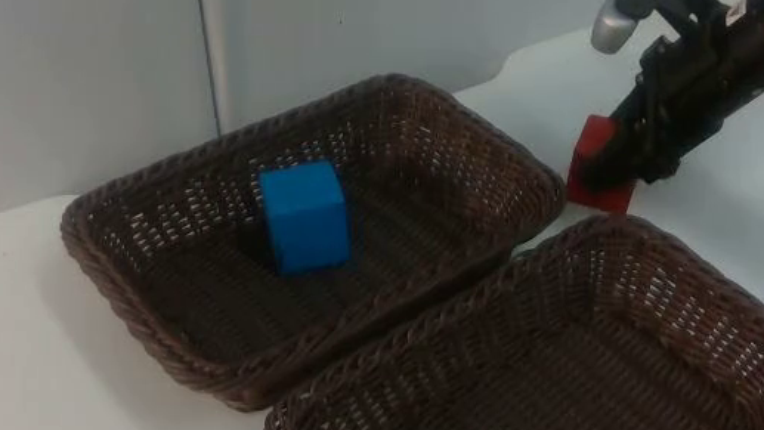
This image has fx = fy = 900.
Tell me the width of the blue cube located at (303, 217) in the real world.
2.0 in
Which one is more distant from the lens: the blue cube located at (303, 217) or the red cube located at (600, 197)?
the red cube
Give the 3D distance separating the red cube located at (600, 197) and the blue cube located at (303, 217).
9.2 in
